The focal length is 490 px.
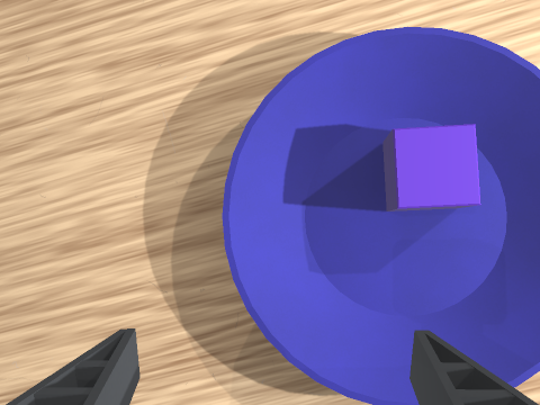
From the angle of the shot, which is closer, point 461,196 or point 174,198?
point 461,196

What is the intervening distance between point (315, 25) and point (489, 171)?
110 millimetres

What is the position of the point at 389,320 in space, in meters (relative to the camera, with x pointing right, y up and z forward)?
(0.056, -0.055, 0.227)

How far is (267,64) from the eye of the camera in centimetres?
24.5

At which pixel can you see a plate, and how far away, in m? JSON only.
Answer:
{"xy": [415, 266], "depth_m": 0.228}

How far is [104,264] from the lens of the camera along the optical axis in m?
0.247

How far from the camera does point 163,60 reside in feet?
0.820

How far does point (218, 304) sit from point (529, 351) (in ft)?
0.458

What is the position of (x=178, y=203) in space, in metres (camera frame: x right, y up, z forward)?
(-0.046, 0.000, 0.245)

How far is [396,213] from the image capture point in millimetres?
230

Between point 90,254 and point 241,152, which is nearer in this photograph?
point 241,152

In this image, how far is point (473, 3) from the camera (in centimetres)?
23.6

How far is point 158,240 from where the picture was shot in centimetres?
24.5

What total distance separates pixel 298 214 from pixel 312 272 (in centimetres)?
2.8

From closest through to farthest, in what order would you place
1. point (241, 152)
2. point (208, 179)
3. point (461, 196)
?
point (461, 196) → point (241, 152) → point (208, 179)

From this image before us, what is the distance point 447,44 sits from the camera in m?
0.215

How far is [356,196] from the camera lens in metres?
0.233

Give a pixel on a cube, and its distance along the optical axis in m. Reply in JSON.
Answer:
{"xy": [431, 168], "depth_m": 0.198}

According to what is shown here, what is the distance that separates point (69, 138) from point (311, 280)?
0.143 m
